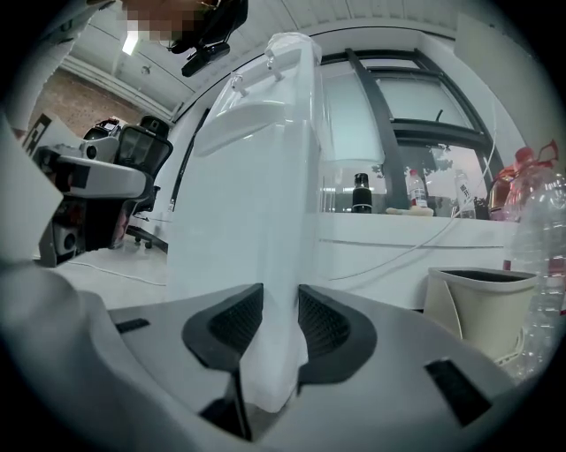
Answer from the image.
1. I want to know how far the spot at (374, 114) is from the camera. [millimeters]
649 millimeters
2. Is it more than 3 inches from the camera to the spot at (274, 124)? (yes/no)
yes
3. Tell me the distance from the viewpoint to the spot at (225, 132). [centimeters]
15.3 centimeters
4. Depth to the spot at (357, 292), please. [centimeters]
33.6 centimeters
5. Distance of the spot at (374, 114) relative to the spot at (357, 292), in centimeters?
106.2 centimeters
